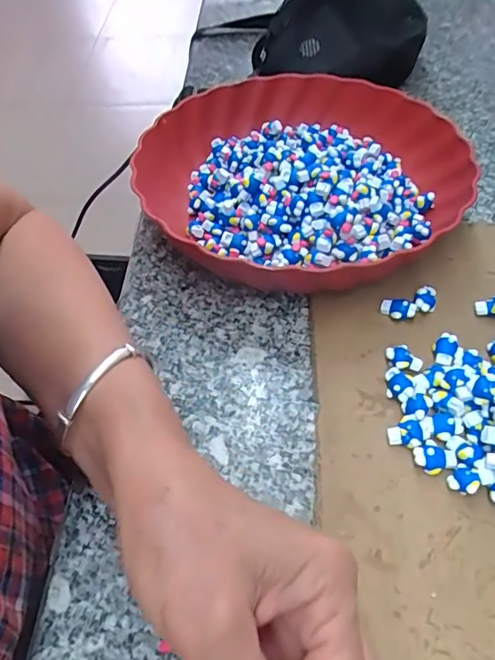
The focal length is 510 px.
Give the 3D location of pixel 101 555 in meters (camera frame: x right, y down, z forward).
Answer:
(-0.074, 0.114, 0.256)

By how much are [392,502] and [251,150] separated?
0.991 feet

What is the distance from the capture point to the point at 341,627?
16.7 centimetres

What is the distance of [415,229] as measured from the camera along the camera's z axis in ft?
1.181

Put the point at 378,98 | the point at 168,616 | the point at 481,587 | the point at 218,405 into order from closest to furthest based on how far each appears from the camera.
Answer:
the point at 168,616, the point at 481,587, the point at 218,405, the point at 378,98

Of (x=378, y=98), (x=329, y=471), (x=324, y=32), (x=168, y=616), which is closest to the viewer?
(x=168, y=616)

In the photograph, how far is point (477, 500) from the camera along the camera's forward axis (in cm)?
26.5

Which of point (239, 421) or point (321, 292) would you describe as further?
point (321, 292)

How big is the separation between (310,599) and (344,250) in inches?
9.02

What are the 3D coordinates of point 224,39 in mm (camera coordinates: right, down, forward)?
(-30, -380, 665)

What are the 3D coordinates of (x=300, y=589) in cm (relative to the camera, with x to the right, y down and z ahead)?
(1.8, 8.7, 17.0)

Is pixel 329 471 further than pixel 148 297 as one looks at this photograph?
No

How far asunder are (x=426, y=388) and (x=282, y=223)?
0.473ft

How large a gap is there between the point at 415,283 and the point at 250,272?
0.115 metres

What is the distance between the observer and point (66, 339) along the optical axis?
25.6 centimetres

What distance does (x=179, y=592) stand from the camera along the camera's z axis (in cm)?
15.6

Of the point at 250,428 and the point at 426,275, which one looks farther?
the point at 426,275

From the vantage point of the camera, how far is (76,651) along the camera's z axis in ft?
0.760

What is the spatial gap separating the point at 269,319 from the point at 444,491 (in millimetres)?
151

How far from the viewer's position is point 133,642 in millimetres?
233

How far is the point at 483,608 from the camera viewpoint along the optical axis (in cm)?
23.5

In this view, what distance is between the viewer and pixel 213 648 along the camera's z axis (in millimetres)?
152

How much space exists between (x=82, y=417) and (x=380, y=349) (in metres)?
0.187
